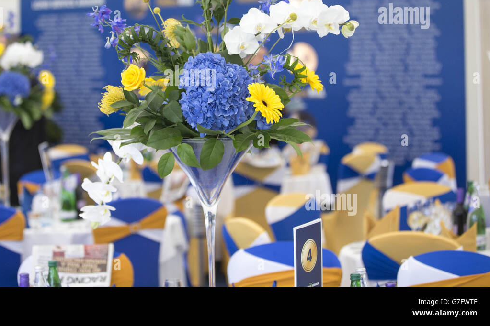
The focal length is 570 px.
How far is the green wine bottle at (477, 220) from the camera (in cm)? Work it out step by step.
Edges: (475, 182), (477, 250)
True size: about 32.7 cm
Size in the image = sqrt((477 - 475)^2 + (250 - 182)^2) = 68 px
Distance from the camera = focal length * true size / size in the image = 570 * 32.7 / 68 = 274.1 cm
